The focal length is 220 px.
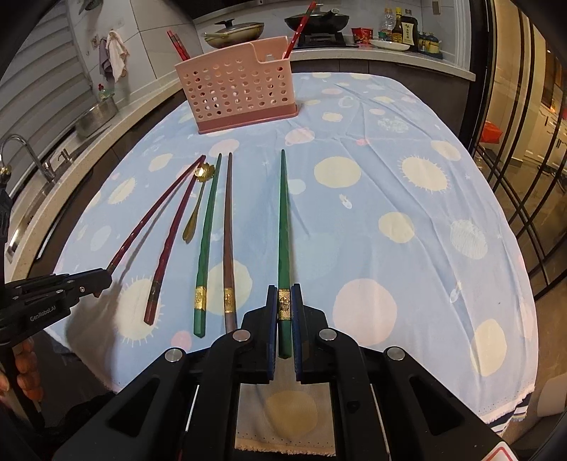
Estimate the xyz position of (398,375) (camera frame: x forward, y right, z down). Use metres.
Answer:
(0.054, 0.037, 0.045)

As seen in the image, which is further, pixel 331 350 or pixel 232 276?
pixel 232 276

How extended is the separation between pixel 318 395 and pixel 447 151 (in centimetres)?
32.8

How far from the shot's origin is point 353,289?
0.488 ft

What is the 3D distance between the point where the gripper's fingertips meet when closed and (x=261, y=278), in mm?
41

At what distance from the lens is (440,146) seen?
0.239 m

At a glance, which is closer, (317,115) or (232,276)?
(232,276)

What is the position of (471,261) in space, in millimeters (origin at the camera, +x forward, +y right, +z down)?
(141, 164, 20)

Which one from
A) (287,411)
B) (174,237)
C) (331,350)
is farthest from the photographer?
(174,237)

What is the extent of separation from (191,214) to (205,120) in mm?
217

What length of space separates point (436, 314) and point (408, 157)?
7.57 inches

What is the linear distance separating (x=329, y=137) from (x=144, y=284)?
0.925ft

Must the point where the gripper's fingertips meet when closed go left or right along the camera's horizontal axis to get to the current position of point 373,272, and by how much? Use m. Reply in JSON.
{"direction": "right", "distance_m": 0.065}

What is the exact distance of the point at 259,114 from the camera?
0.324 meters

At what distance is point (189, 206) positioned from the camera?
231 mm

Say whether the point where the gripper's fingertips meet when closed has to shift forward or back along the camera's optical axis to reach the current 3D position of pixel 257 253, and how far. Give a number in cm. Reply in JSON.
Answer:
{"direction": "forward", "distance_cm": 5.0}

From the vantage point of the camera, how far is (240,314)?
0.150m

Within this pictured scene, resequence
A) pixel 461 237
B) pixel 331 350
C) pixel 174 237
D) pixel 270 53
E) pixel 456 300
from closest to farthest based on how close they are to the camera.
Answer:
pixel 331 350 < pixel 456 300 < pixel 461 237 < pixel 174 237 < pixel 270 53

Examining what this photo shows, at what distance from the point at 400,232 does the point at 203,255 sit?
17.1cm

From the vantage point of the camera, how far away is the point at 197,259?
18.5 cm

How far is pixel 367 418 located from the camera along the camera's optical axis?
4.0 centimetres

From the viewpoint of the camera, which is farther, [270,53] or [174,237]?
[270,53]

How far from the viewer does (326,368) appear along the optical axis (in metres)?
0.065

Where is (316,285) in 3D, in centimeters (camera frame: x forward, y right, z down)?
(15.5, 2.3, 3.4)

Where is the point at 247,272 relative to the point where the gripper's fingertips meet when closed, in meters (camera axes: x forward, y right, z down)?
(0.041, -0.031, -0.010)

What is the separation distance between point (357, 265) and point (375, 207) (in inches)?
2.50

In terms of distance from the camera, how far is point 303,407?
10.6 centimetres
